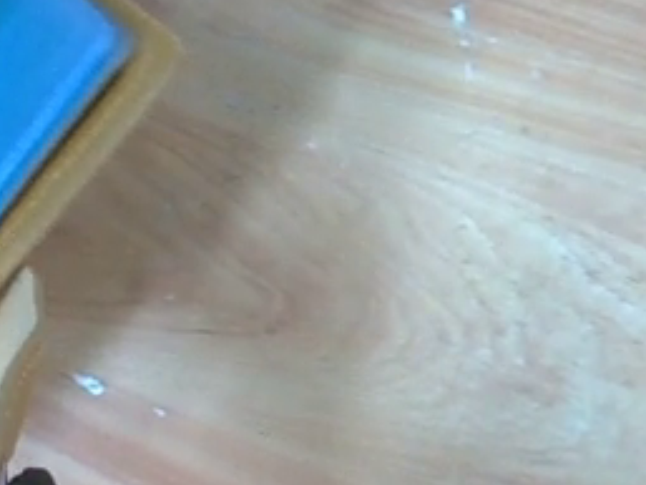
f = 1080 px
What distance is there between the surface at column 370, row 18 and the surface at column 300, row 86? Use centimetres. about 1.7 centimeters
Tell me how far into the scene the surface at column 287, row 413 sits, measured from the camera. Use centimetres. about 21.7 centimeters
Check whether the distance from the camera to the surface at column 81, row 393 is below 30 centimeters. yes
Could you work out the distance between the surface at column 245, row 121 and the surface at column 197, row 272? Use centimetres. about 3.1 centimeters
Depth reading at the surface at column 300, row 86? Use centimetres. about 21.3 centimeters
